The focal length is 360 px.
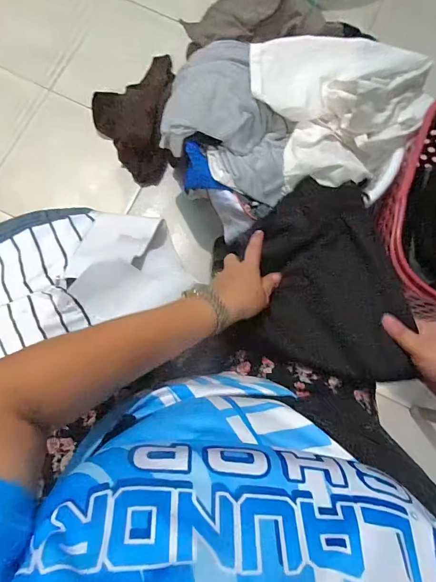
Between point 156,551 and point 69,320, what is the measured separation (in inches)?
11.39

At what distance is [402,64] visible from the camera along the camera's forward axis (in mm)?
688

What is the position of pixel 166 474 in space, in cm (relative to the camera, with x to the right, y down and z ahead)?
(-3.1, 11.3, 22.1)

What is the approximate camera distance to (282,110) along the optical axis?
68.4cm

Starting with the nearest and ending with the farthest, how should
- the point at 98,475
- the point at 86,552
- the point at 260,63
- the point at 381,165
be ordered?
1. the point at 86,552
2. the point at 98,475
3. the point at 260,63
4. the point at 381,165

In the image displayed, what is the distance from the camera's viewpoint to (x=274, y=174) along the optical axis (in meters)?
0.721

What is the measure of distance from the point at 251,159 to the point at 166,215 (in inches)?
15.18

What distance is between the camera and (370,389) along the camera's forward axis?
458 mm

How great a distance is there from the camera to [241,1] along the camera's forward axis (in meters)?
0.683

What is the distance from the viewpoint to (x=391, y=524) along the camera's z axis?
21.3 cm

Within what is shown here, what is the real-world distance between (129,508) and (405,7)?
60.85 inches

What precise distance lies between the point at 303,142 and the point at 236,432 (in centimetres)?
61.5

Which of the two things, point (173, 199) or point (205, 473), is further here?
point (173, 199)

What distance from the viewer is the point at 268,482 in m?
0.226

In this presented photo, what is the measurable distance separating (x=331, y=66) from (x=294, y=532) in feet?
2.561

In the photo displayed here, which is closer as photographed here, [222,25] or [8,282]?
[8,282]

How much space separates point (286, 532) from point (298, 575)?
0.86 inches

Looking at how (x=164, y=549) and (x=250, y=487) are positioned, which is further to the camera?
(x=250, y=487)

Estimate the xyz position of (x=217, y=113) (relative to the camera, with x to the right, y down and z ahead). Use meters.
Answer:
(-0.001, -0.344, 0.696)

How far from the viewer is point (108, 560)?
0.178 metres

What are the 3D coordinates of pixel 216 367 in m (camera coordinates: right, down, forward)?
(-0.002, 0.095, 0.447)

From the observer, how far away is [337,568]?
0.187 meters

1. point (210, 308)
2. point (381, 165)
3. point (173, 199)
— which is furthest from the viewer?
point (173, 199)
